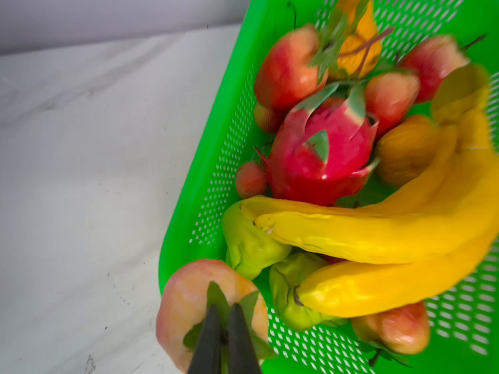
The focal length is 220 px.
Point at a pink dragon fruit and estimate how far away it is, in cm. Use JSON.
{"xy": [317, 168], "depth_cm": 18.0}
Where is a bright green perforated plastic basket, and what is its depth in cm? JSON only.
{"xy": [478, 355], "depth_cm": 16.4}
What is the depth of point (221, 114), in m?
0.19
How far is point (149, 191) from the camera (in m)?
0.28
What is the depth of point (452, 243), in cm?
14.1
